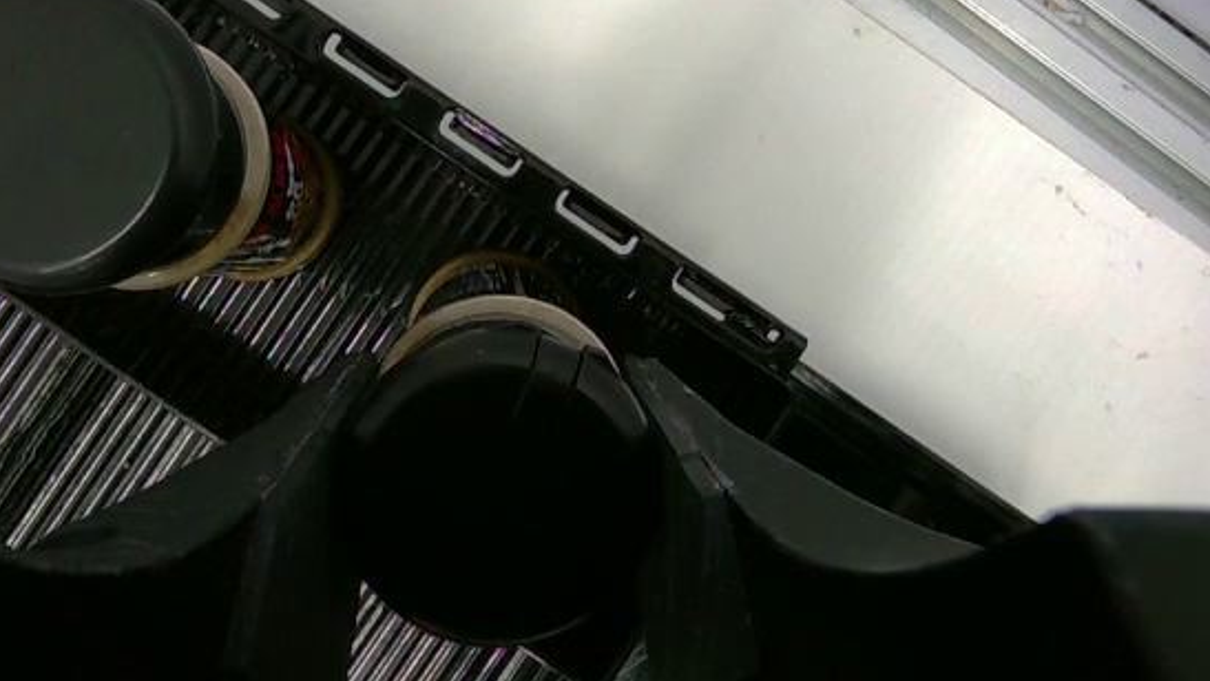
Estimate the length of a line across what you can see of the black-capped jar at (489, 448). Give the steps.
Real span ≈ 3.9 cm
Opposite edges: (374, 391), (651, 529)
Span in pixels = √((651 - 374)² + (529 - 391)²) = 309 px
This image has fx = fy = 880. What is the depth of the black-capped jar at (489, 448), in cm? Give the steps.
Depth = focal length · real span / span in pixels = 880 · 3.9 / 309 = 11.1 cm
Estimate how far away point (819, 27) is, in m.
0.22
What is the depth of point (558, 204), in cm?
16.7
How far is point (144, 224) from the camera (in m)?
0.11
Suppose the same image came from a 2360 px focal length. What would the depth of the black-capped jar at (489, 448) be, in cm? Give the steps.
Depth = focal length · real span / span in pixels = 2360 · 3.9 / 309 = 29.8 cm
